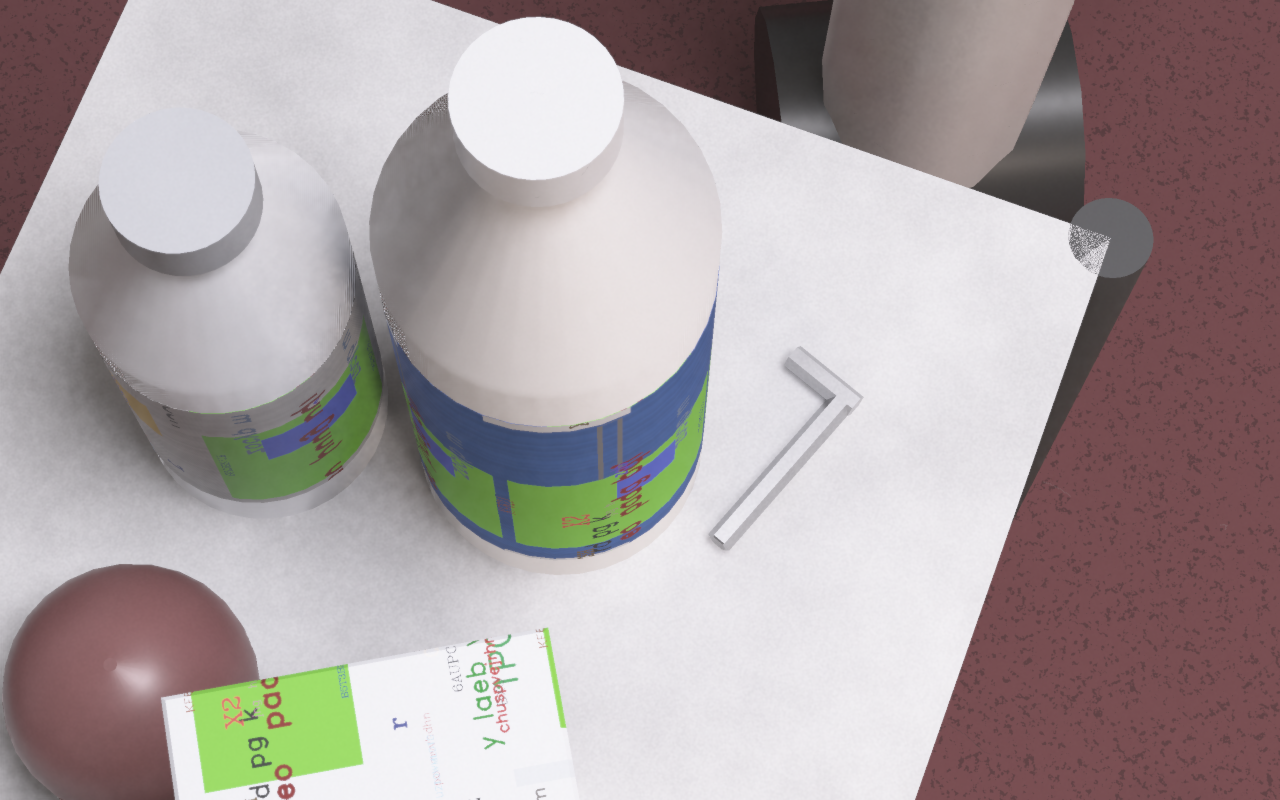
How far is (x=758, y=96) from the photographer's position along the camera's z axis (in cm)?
113.6

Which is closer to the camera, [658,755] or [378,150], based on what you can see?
[658,755]

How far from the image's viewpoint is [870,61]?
96.6 cm

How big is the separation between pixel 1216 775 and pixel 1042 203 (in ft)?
0.825

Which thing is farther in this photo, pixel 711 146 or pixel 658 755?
pixel 711 146

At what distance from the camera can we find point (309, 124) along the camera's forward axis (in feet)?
2.344

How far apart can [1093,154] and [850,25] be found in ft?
0.959

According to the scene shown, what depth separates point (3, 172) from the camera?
1225 mm

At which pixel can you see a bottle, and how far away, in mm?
(230,313), 574 mm

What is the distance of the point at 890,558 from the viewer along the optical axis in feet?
2.242

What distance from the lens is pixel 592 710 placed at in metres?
0.672

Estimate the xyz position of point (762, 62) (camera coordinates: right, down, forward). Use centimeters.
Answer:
(4.7, -12.9, 110.3)

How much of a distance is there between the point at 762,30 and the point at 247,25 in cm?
39.8

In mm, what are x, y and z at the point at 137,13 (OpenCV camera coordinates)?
(-126, -97, 723)

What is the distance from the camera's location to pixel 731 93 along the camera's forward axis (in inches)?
48.72

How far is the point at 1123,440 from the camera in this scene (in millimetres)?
1193

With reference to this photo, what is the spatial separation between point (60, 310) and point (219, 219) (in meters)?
0.162

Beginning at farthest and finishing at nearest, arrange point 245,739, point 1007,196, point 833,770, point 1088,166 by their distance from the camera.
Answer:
point 1088,166, point 1007,196, point 833,770, point 245,739
